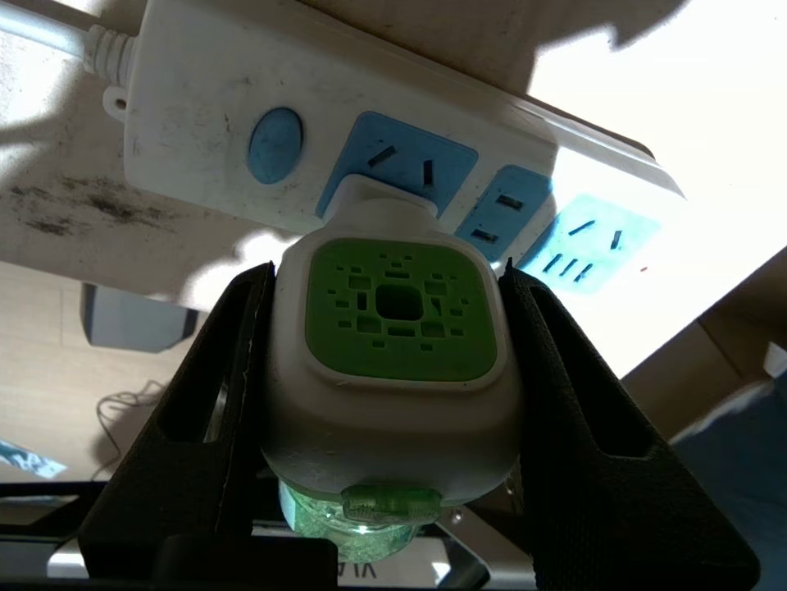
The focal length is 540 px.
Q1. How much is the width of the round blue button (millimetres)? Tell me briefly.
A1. The width of the round blue button is 14 millimeters.

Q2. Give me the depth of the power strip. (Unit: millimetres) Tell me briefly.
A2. The camera sees the power strip at a depth of 130 millimeters.

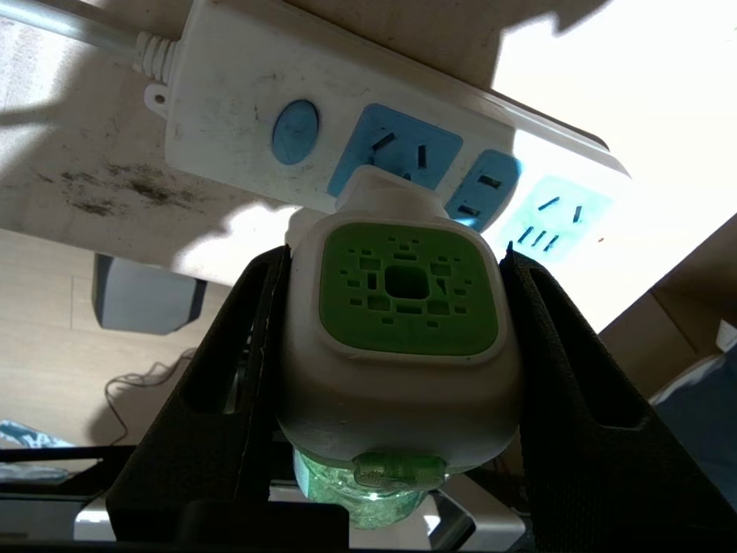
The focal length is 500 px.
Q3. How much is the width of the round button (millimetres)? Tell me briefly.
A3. The width of the round button is 13 millimeters.

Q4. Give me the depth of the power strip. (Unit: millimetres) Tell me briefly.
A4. The camera sees the power strip at a depth of 150 millimeters.

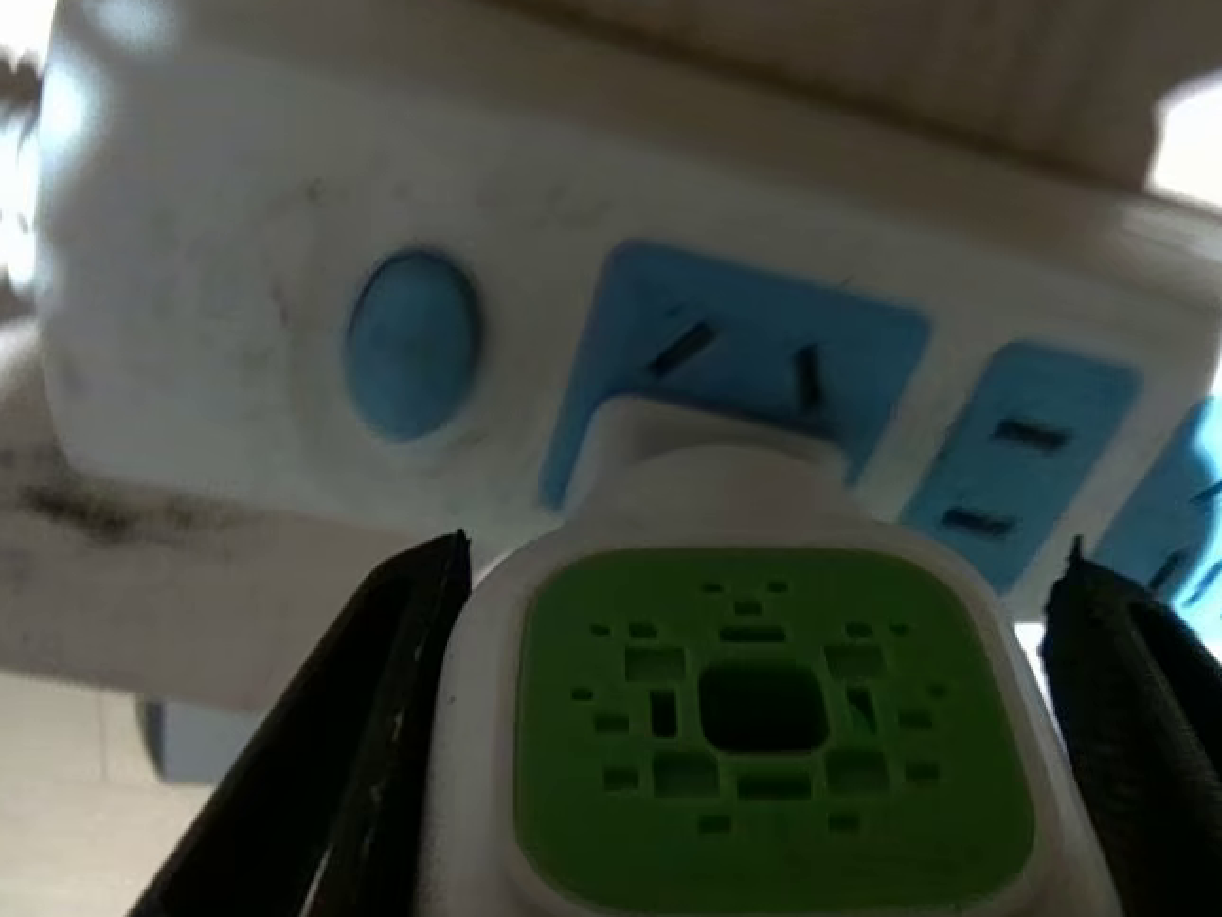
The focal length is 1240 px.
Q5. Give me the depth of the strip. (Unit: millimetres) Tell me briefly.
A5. The camera sees the strip at a depth of 127 millimeters.

